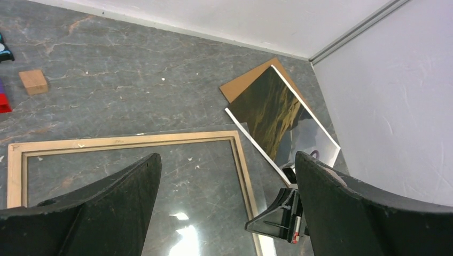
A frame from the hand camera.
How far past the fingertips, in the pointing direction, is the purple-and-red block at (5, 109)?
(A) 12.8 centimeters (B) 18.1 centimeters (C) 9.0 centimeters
(B)
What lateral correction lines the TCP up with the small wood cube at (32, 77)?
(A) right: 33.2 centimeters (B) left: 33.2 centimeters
(B)
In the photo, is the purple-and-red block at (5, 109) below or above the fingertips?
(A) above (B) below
(A)
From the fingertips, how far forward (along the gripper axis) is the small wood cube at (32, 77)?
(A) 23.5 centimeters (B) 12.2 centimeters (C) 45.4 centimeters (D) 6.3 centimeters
(A)
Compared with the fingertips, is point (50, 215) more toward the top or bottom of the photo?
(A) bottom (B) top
(A)
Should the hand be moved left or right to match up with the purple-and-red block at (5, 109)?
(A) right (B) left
(B)
